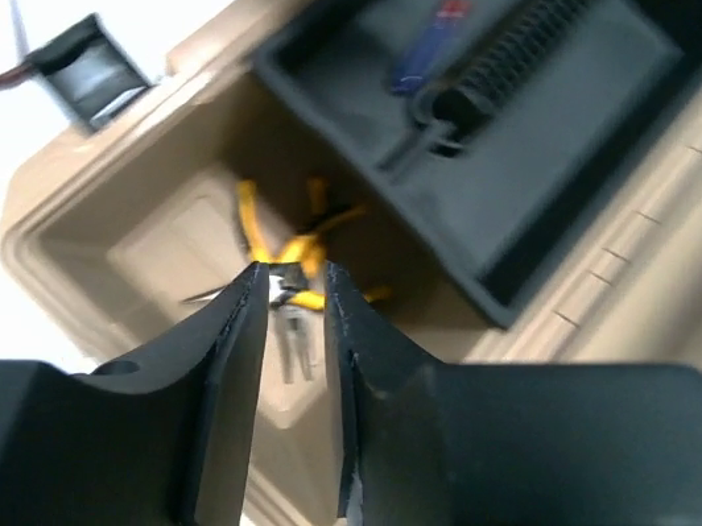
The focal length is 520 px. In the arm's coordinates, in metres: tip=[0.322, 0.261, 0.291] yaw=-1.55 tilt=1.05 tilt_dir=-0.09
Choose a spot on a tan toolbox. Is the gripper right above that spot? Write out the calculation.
Tan toolbox: at (647, 272)
Going straight down, the gripper lands at: (245, 289)
Offset right in the image ≈ 0.205 m
Offset up in the image ≈ 0.008 m
Image right, in the arm's axes = (cos(yaw), sin(yaw)) = (cos(-1.55), sin(-1.55)) = (0.021, -1.000)
Image up, in the arm's axes = (-sin(yaw), cos(yaw)) = (1.000, 0.021)
Move = offset right × image right + offset up × image up = 0.205 × (0.021, -1.000) + 0.008 × (1.000, 0.021) = (0.012, -0.205) m
Goal = tip + move = (0.322, 0.261) + (0.012, -0.205) = (0.334, 0.056) m
Length of the move = √(0.012² + (-0.205)²) = 0.205 m
Lined up (within 0.02 m)? 0.205 ≥ 0.02, so no
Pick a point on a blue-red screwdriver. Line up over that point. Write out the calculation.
Blue-red screwdriver: at (409, 77)
Going straight down, the gripper lands at: (245, 289)
Offset right in the image ≈ 0.092 m
Offset up in the image ≈ 0.131 m
Image right, in the arm's axes = (cos(yaw), sin(yaw)) = (cos(-1.55), sin(-1.55)) = (0.021, -1.000)
Image up, in the arm's axes = (-sin(yaw), cos(yaw)) = (1.000, 0.021)
Move = offset right × image right + offset up × image up = 0.092 × (0.021, -1.000) + 0.131 × (1.000, 0.021) = (0.133, -0.089) m
Goal = tip + move = (0.322, 0.261) + (0.133, -0.089) = (0.455, 0.172) m
Length of the move = √(0.133² + (-0.089)²) = 0.160 m
Lined up to begin with (within 0.02 m)? 0.160 ≥ 0.02, so no
